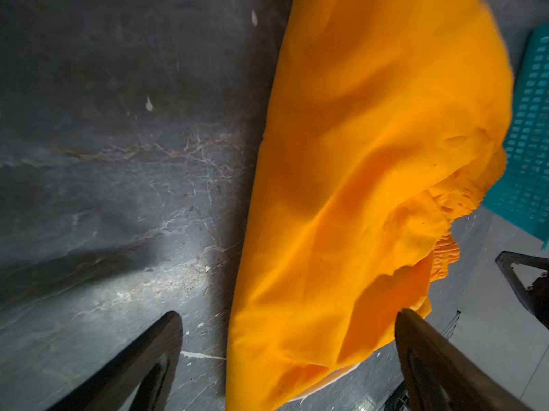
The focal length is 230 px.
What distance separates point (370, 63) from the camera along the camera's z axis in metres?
0.09

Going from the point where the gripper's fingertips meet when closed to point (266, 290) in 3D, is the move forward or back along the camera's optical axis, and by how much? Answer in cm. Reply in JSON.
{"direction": "forward", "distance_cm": 2.3}

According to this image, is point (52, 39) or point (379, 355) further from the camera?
point (379, 355)

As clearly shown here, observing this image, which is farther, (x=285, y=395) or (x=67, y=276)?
(x=285, y=395)

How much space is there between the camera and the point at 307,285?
12.4cm

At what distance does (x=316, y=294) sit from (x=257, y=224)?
5.0 cm

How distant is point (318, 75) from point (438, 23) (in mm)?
60

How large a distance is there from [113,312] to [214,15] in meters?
0.13

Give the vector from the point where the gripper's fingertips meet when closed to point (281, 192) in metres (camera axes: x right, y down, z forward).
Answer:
(-0.002, -0.053, 0.012)

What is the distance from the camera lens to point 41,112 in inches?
3.03

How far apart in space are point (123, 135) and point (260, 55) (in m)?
0.07

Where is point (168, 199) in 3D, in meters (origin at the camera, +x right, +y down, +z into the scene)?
(-0.047, -0.003, 0.107)

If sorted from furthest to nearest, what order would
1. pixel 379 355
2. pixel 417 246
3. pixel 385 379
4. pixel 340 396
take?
pixel 385 379
pixel 379 355
pixel 340 396
pixel 417 246

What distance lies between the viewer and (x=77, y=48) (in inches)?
3.01

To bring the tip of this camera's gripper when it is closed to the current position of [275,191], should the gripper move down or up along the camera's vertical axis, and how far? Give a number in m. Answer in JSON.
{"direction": "up", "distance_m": 0.054}

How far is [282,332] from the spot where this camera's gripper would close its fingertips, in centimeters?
4.6

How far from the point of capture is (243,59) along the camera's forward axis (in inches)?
4.10

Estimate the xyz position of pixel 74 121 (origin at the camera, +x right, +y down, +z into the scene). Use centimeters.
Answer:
(-6.7, -2.7, 8.2)

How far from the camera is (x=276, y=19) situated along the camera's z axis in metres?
0.11

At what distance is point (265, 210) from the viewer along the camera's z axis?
4.32 inches

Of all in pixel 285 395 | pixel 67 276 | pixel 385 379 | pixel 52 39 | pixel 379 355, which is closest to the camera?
pixel 52 39

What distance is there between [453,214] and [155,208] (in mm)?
253

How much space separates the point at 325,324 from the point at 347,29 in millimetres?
141

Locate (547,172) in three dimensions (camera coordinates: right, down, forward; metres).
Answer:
(0.407, -0.046, 0.314)

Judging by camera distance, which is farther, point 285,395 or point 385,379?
point 385,379

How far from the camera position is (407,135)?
0.396 feet

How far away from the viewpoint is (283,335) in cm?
13.9
